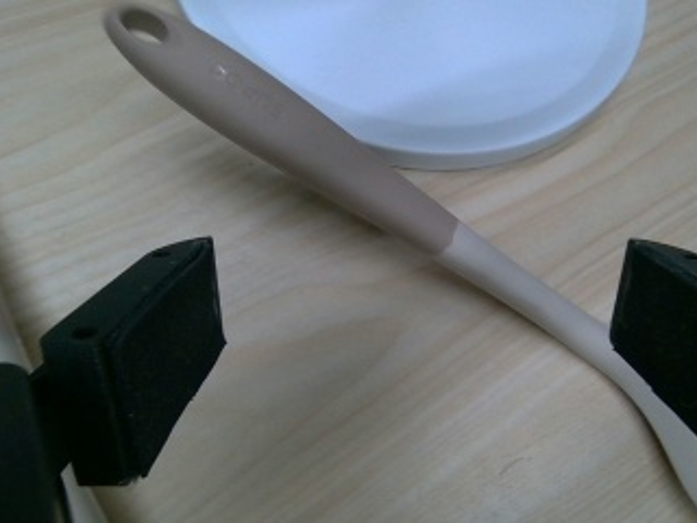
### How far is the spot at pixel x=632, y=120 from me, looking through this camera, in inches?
7.8 inches.

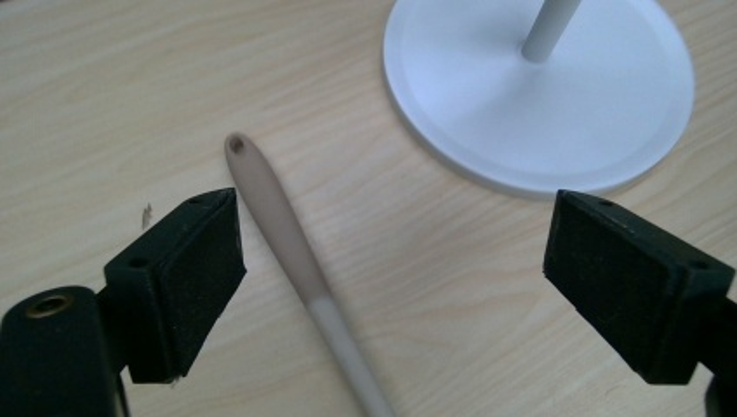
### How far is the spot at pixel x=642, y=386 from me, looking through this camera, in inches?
7.8 inches.

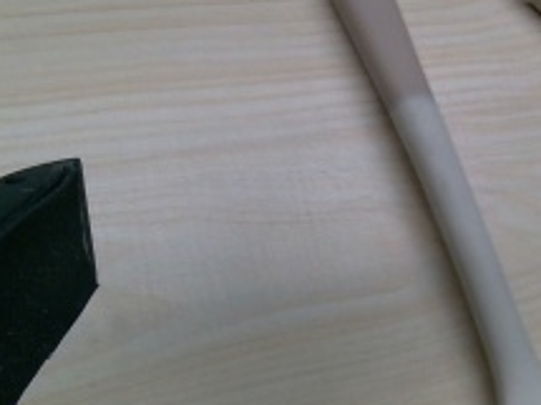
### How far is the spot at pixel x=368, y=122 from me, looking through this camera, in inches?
7.8 inches.

